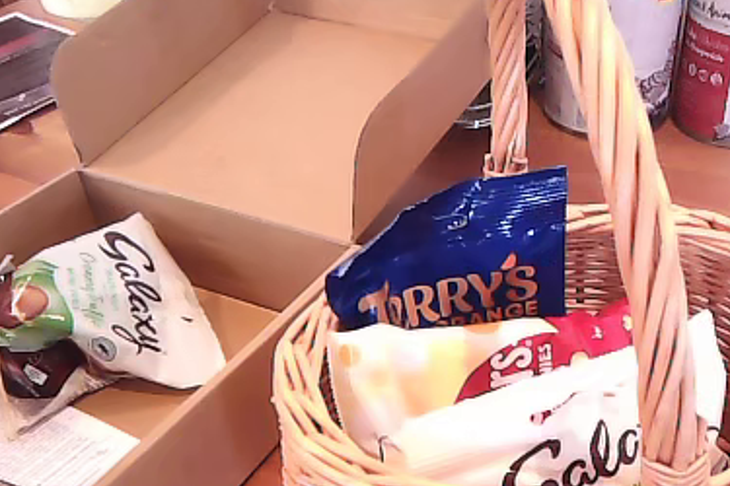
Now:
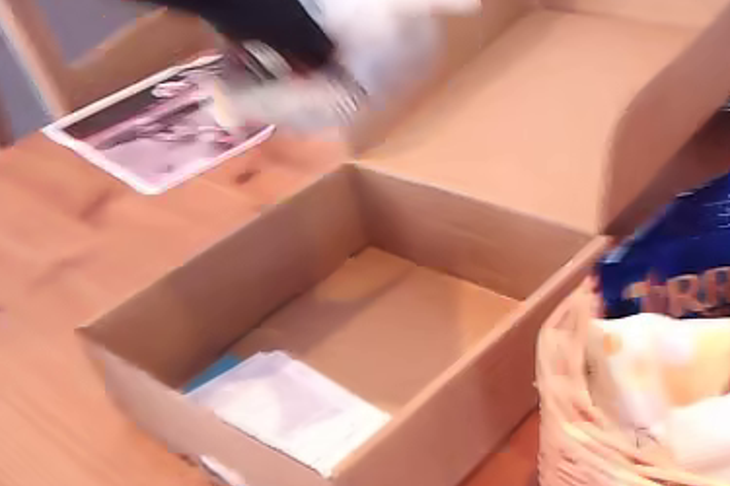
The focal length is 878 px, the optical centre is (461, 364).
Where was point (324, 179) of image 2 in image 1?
[51, 188]
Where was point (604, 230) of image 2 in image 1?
[356, 240]
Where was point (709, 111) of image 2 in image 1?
[448, 126]
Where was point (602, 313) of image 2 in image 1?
[337, 326]
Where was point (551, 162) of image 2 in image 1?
[297, 172]
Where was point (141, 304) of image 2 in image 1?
out of view
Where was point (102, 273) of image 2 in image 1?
out of view
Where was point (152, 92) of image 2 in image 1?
out of view
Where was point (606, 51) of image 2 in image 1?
[349, 62]
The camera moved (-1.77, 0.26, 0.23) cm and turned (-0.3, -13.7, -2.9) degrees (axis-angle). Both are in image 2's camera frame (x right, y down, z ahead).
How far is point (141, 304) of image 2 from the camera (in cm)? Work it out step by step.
In image 1: out of view, so can't triangulate
Depth ≈ 47.2 cm
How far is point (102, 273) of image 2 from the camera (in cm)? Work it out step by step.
In image 1: out of view, so can't triangulate
Depth ≈ 62.2 cm
